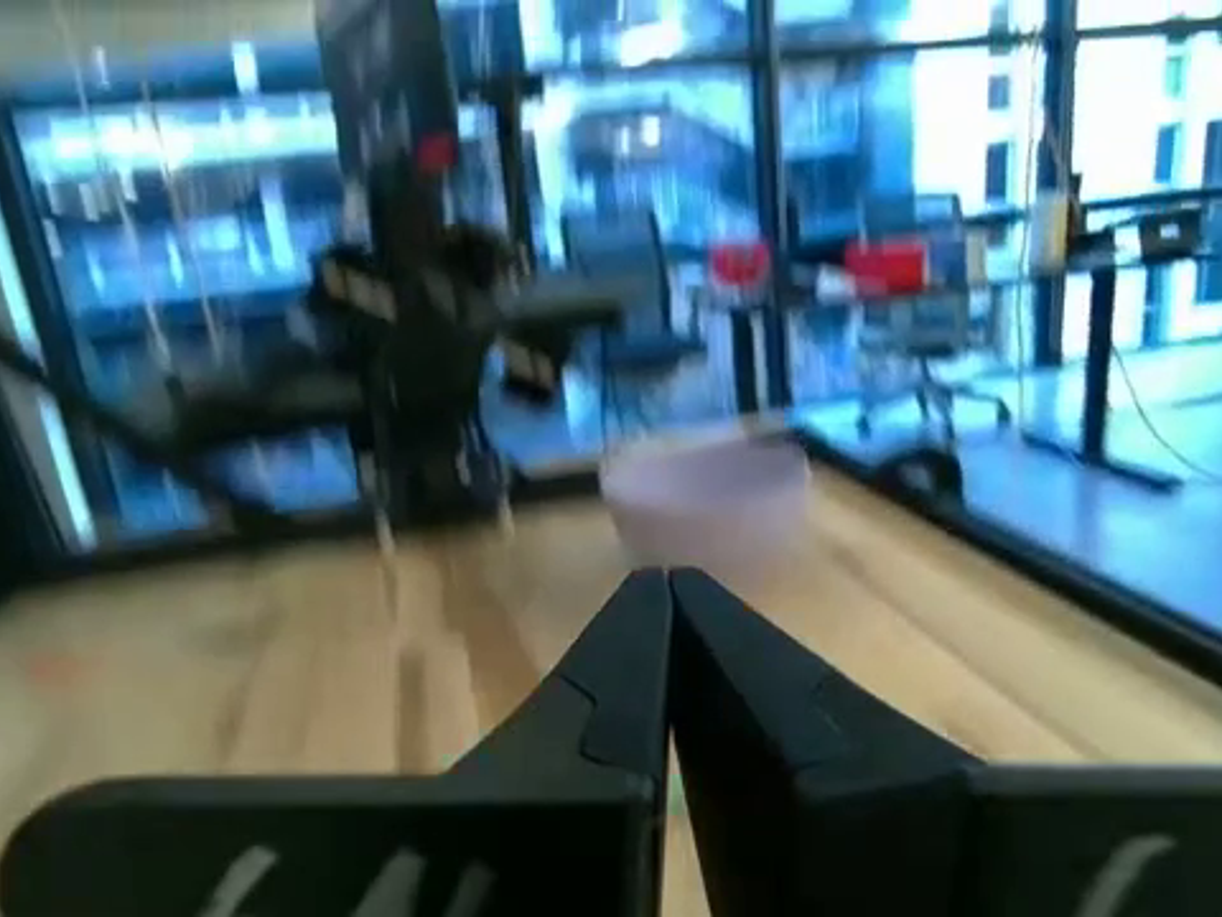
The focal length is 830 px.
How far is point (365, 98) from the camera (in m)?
1.345
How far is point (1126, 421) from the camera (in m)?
3.481
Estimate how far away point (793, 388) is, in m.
3.598
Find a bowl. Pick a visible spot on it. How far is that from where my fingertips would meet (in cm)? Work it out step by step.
Where the fingertips would meet: pixel (675, 601), depth ≈ 10.9 cm
Bowl: pixel (691, 482), depth ≈ 65.3 cm
Ahead = object depth − fingertip depth = 65.3 − 10.9 = 54.4 cm
Right of the fingertips ≈ 6.5 cm
Down from the fingertips ≈ -0.1 cm
Total distance = √(ahead² + right² + down²) = √(54.4² + 6.5² + (-0.1)²) = 54.8 cm
